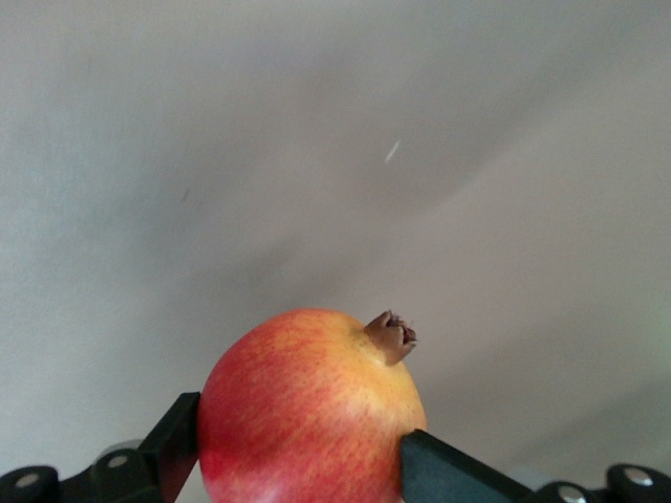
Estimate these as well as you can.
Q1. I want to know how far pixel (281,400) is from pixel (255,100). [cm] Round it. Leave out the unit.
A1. 17

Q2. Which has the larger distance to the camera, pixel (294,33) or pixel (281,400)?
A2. pixel (294,33)

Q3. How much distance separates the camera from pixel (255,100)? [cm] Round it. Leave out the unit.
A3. 22

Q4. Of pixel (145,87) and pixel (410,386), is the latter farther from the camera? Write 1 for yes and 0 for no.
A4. 0

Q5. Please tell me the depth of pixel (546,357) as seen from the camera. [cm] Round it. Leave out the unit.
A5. 38

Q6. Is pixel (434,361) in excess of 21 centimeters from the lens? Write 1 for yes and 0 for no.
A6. 1

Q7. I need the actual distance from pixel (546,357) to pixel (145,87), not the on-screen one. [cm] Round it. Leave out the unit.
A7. 39

